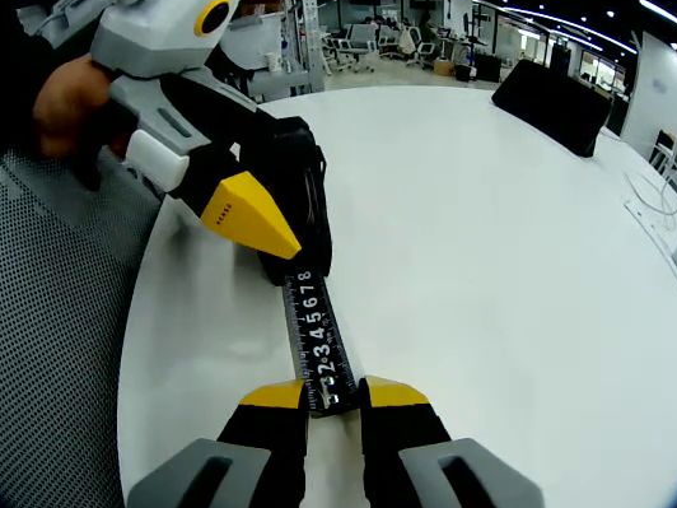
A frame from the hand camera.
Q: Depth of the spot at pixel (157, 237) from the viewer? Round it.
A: 0.21 metres
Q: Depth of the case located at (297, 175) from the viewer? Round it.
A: 0.13 metres
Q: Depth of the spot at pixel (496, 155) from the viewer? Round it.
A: 0.27 metres
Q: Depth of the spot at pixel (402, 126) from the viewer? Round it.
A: 0.32 metres
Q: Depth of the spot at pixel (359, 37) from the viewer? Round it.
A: 3.09 metres
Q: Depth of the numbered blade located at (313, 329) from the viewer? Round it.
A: 0.13 metres
